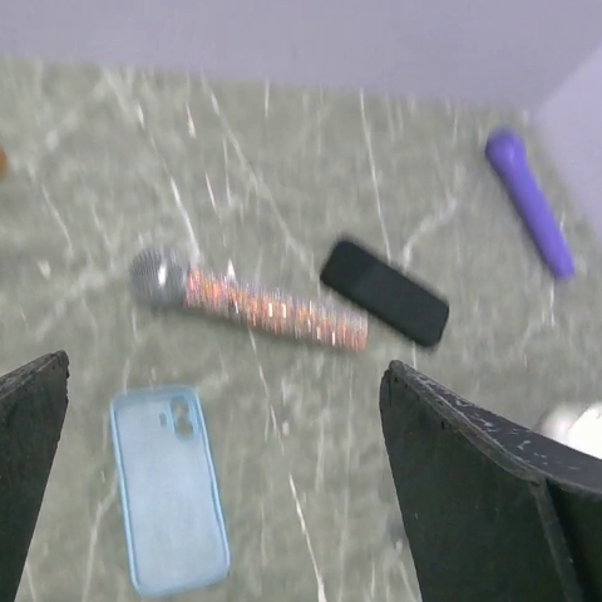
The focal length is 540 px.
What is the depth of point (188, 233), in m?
0.553
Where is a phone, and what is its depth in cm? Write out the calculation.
Pixel: (167, 482)
Opposite edges: (121, 497), (218, 484)
Size in pixels = √((218 - 121)² + (497 - 484)²) = 98 px
Real size ≈ 7.7 cm
Distance from the camera = focal length · real size / size in pixels = 540 · 7.7 / 98 = 42.4 cm
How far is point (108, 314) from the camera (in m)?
0.482
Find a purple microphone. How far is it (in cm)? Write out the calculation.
Pixel: (503, 151)
Opposite edges: (495, 131), (568, 277)
Size in pixels = √((568 - 495)² + (277 - 131)²) = 163 px
Real size ≈ 23.4 cm
Distance from the camera = focal length · real size / size in pixels = 540 · 23.4 / 163 = 77.5 cm
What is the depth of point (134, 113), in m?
0.605
